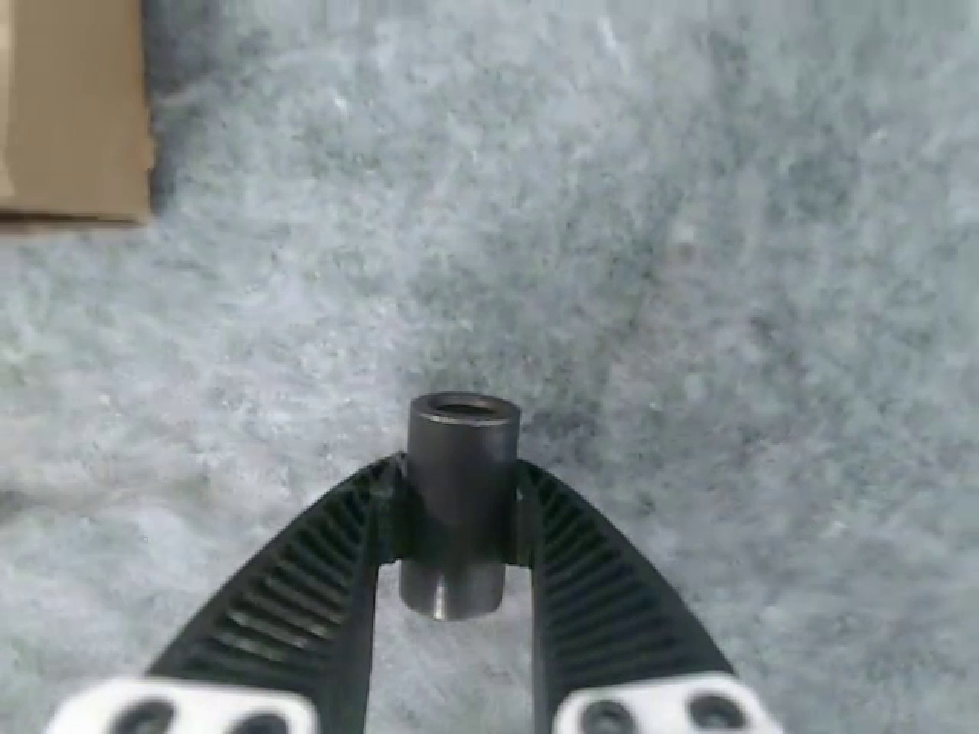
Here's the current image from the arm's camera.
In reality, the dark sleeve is 18 mm wide.
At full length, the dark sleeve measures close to 38 mm.
